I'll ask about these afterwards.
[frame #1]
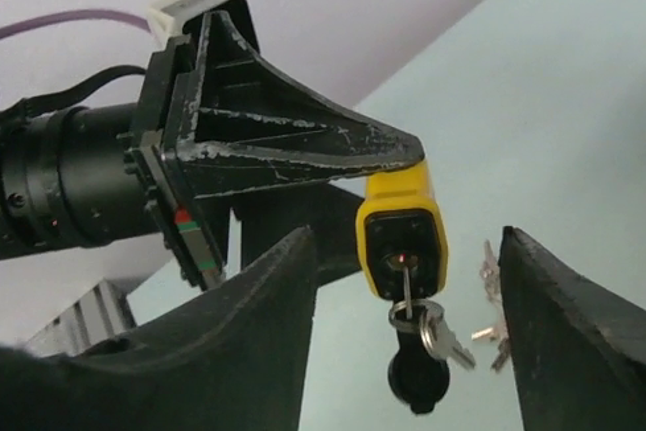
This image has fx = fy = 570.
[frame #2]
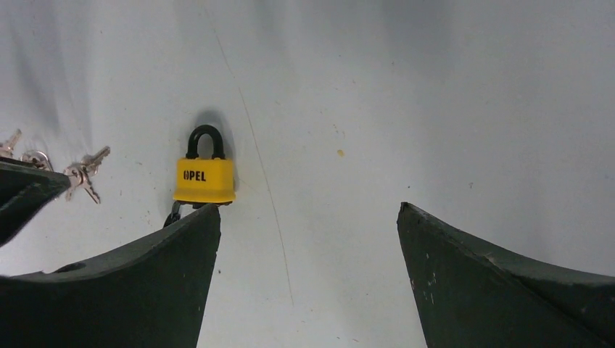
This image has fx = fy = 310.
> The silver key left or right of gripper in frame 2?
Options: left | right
left
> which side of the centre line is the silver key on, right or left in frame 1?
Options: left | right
right
